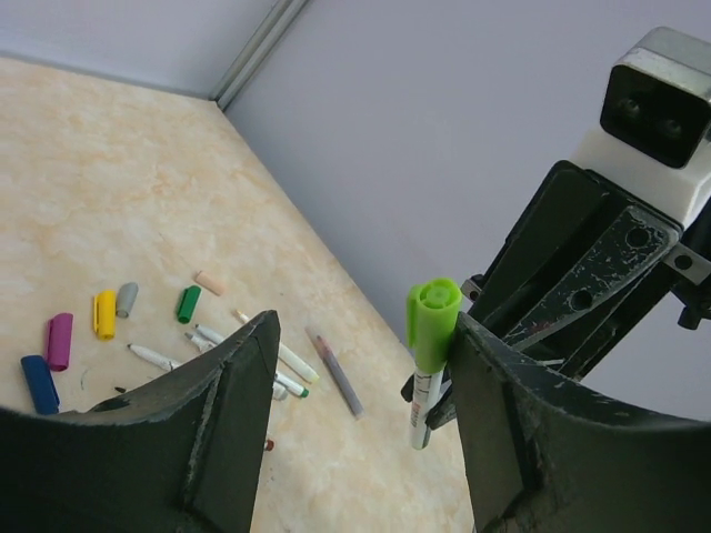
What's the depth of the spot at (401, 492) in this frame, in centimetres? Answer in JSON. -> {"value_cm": 46.1}
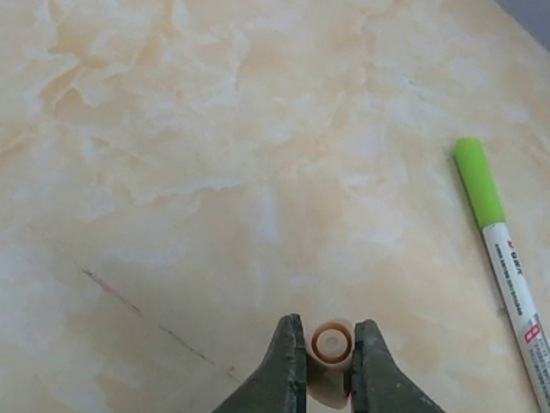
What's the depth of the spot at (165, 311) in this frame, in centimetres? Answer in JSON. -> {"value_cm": 17.7}
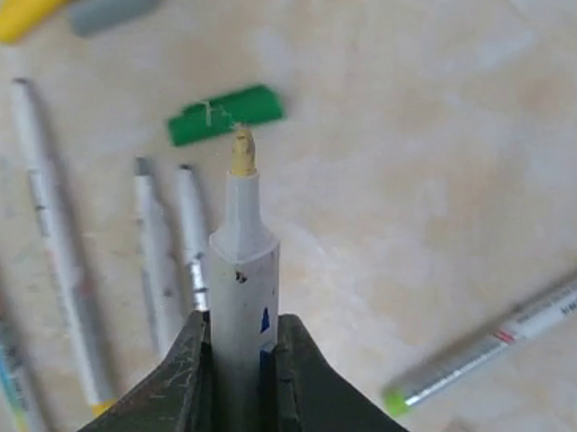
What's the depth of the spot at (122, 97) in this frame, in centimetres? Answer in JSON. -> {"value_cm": 22.9}
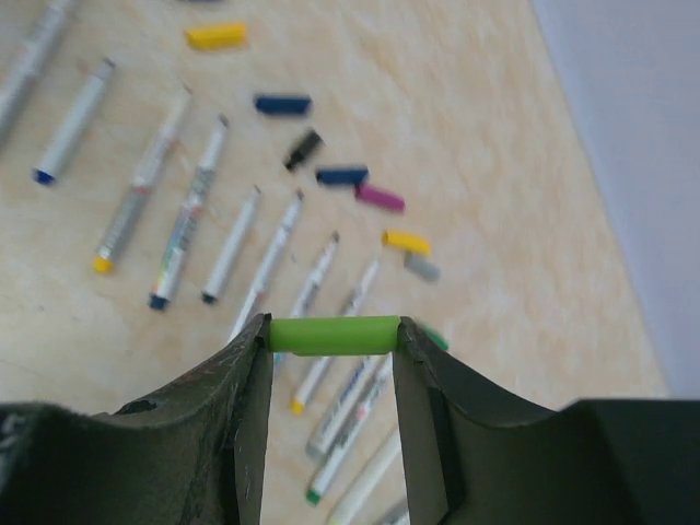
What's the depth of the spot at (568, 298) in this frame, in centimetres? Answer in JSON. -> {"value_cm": 44.8}
